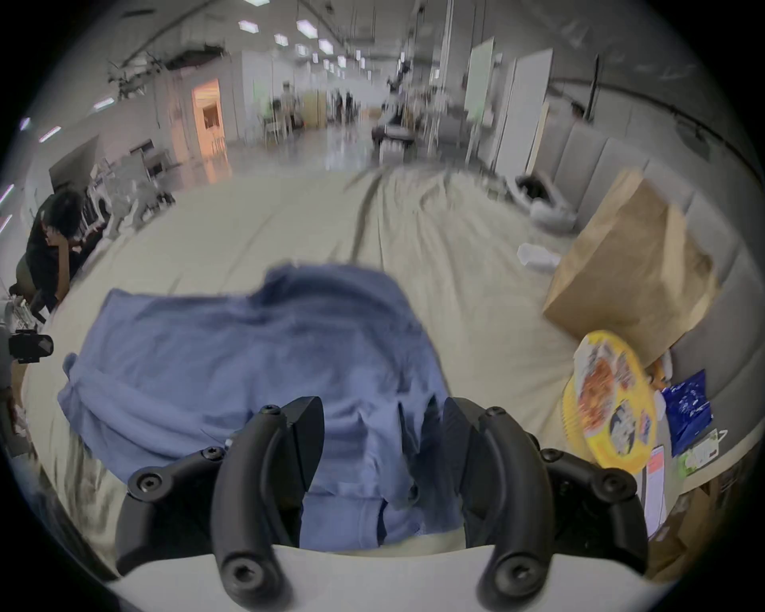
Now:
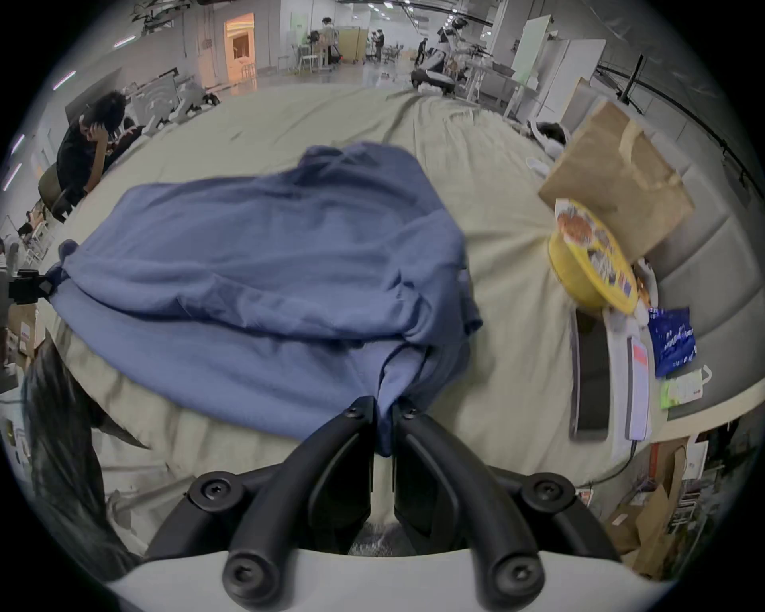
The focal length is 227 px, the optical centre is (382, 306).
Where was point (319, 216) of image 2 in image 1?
hidden
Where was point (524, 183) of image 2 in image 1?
[526, 301]
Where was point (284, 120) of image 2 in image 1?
[224, 250]
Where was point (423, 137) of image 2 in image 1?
[393, 261]
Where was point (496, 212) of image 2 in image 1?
[500, 390]
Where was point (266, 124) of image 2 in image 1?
[205, 257]
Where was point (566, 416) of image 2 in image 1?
out of view
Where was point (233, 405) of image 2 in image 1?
out of view
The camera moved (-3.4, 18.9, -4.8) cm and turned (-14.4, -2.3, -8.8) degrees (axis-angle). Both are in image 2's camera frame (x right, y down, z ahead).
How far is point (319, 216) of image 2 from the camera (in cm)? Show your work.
Same point in image 1: hidden, so can't triangulate
Depth by eye ≈ 22.1 cm
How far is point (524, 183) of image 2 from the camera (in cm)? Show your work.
Same point in image 1: (526, 301)
Lens distortion: too large to triangulate
Depth by eye ≈ 34.4 cm
